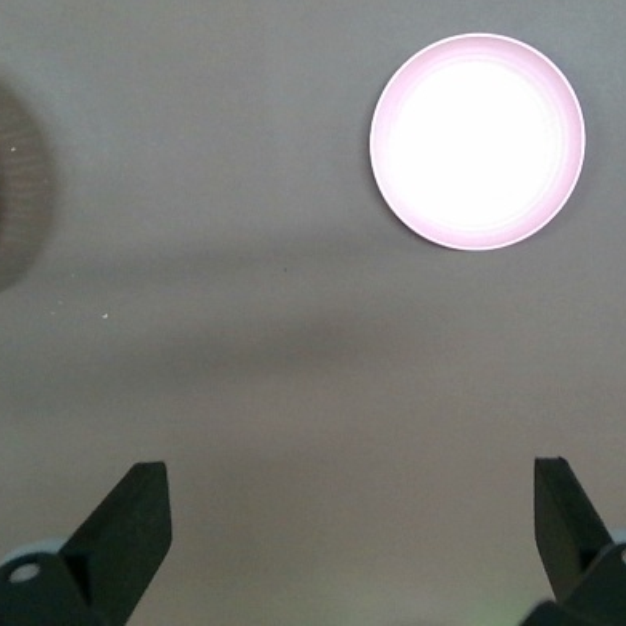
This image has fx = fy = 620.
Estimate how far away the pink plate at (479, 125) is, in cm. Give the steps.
Actual size ≈ 19.5 cm
Edges: (477, 34), (477, 248)
Size in pixels = 248 - 34 = 214 px
Depth = focal length · actual size / size in pixels = 620 · 19.5 / 214 = 56.5 cm
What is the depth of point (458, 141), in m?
0.578
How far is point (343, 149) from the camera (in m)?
0.591
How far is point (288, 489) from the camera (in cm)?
64.8
